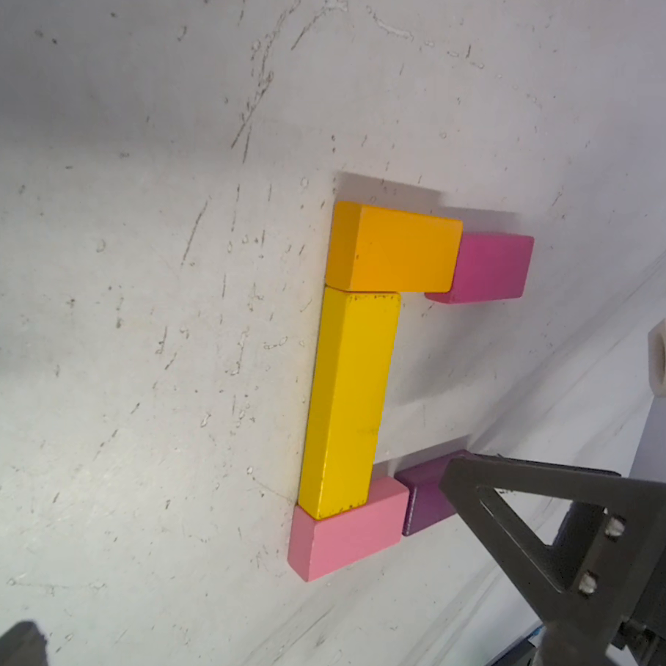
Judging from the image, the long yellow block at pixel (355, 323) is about 9 cm long.
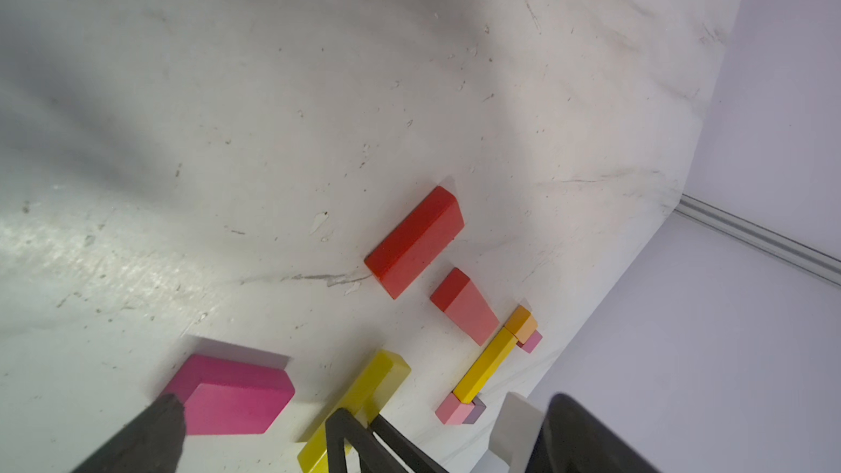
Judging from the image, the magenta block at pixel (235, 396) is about 6 cm long.
